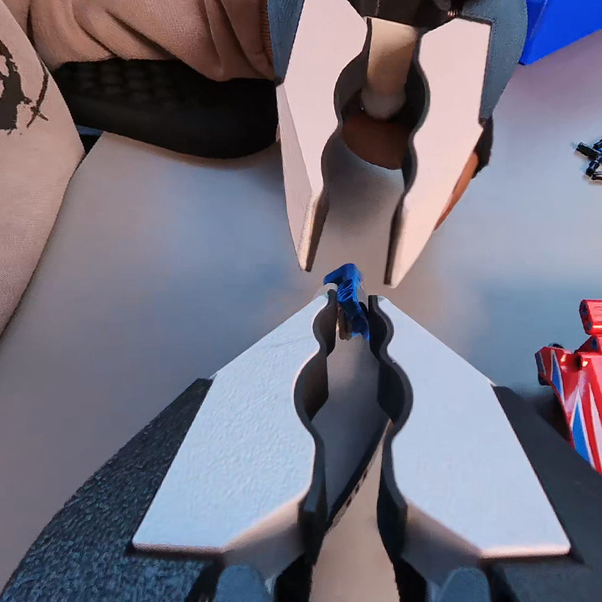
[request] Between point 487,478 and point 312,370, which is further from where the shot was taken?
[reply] point 312,370
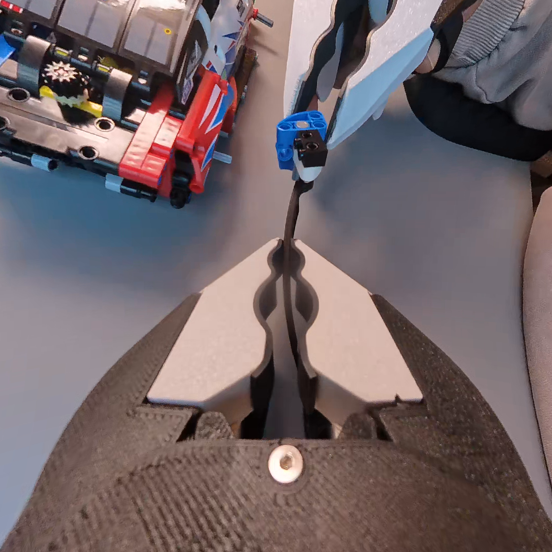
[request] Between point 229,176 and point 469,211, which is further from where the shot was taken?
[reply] point 469,211
